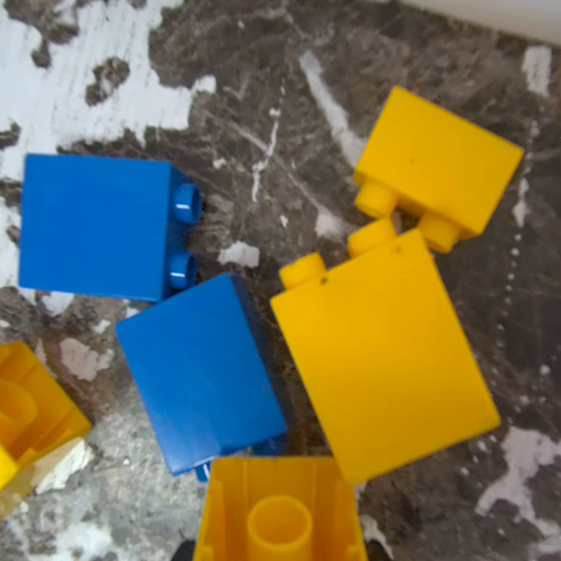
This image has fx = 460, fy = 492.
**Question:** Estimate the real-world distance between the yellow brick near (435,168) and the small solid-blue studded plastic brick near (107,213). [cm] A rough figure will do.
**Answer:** 8 cm

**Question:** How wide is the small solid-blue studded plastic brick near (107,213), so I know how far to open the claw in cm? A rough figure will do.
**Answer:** 4 cm

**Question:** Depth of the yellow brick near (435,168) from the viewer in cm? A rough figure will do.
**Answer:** 10 cm

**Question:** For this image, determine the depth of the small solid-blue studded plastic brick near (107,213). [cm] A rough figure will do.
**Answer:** 11 cm

